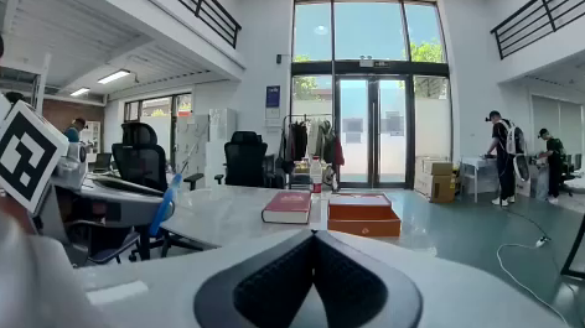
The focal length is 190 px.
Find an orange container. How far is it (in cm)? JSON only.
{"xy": [361, 214], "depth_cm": 67.2}
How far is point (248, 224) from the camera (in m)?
0.623
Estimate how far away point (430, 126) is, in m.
3.602
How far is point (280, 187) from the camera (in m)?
3.218
